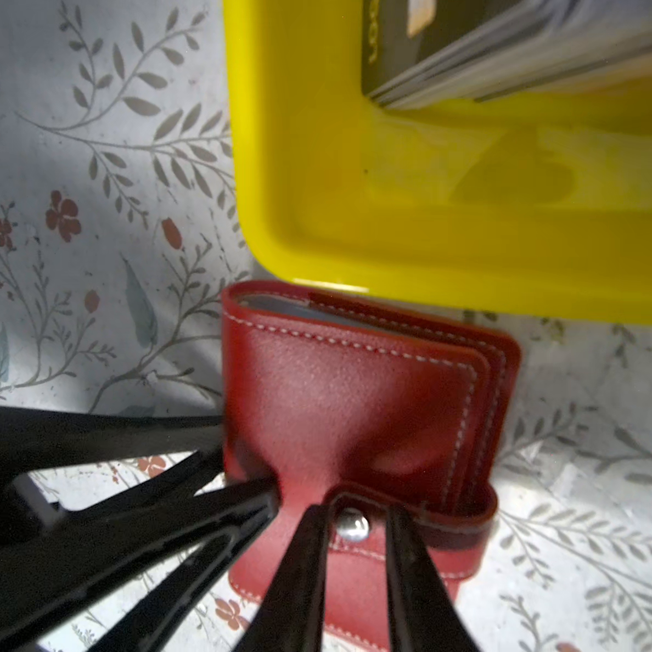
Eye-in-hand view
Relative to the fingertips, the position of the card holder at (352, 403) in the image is higher.
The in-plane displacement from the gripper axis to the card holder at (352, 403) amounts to 0.3 centimeters left and 3.1 centimeters up.
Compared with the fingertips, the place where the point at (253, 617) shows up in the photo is lower.
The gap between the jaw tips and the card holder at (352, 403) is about 3.2 centimeters.
